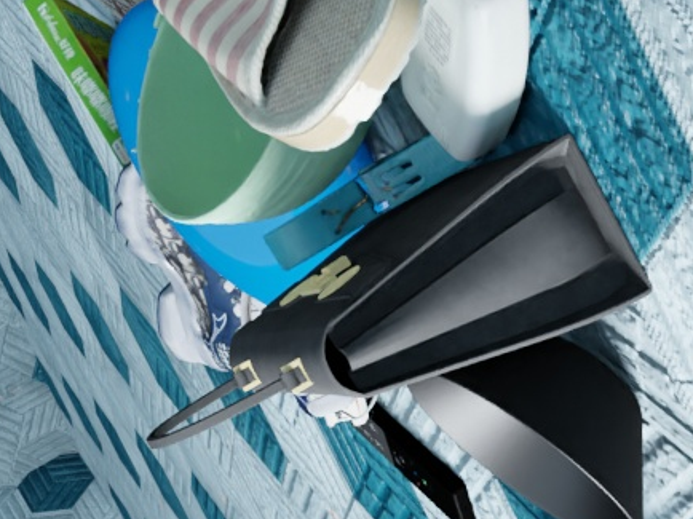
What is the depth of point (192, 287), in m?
0.979
